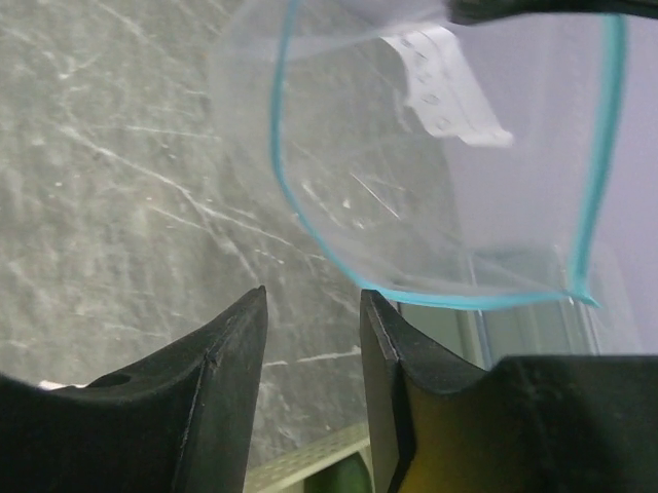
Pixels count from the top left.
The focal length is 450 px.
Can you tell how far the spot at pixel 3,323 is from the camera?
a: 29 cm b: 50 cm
a
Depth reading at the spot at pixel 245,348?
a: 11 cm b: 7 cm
a
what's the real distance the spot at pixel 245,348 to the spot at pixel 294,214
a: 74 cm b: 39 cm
b
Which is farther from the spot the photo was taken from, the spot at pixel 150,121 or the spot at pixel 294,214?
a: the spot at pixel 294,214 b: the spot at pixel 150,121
a
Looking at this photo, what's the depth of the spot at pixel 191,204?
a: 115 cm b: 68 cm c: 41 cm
c
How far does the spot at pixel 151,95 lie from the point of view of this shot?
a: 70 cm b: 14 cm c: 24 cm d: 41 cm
d
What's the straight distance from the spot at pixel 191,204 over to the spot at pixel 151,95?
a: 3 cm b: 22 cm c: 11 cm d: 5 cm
c
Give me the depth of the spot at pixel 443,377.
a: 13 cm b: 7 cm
b
